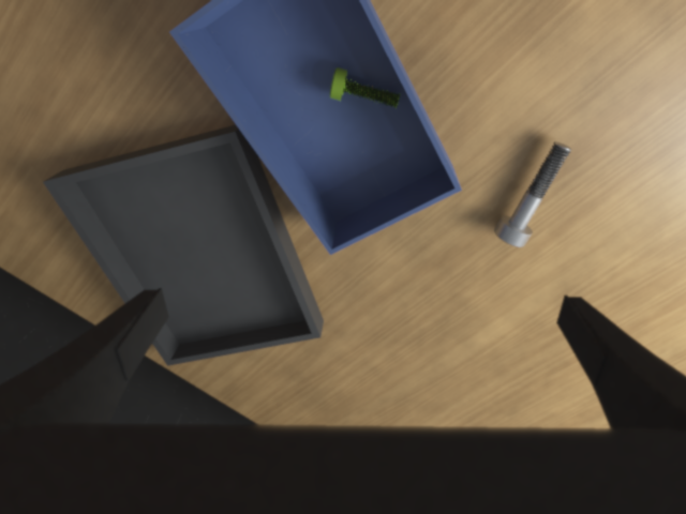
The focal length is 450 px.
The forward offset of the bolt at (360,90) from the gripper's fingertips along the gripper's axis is 26.6cm.
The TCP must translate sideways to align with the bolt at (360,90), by 0.6cm to the left.
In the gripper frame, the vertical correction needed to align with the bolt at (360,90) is 0.6cm up.
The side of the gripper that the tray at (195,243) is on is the left.
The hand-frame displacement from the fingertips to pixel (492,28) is 9.2cm to the right, 4.7cm up and 28.1cm forward.
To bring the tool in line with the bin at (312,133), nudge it left.
